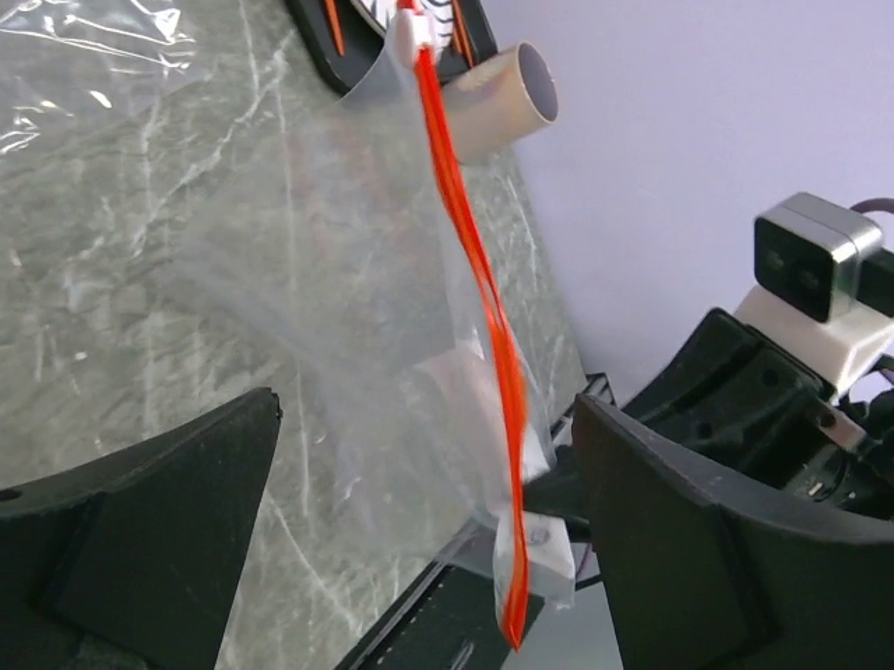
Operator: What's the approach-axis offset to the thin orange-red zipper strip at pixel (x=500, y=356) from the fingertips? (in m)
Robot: 0.030 meters
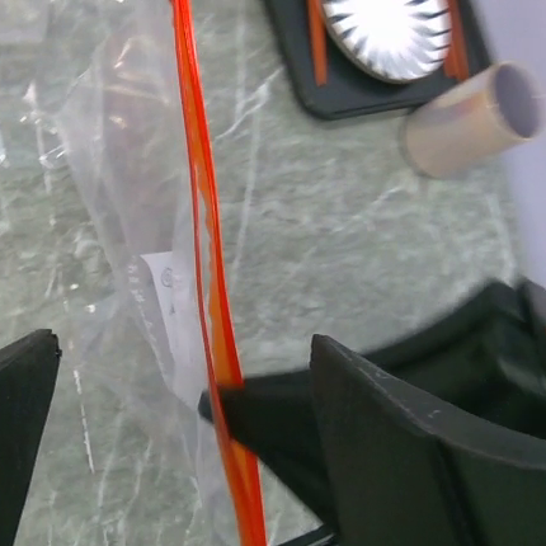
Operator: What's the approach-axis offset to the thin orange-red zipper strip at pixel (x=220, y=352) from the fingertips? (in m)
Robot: 0.025 meters
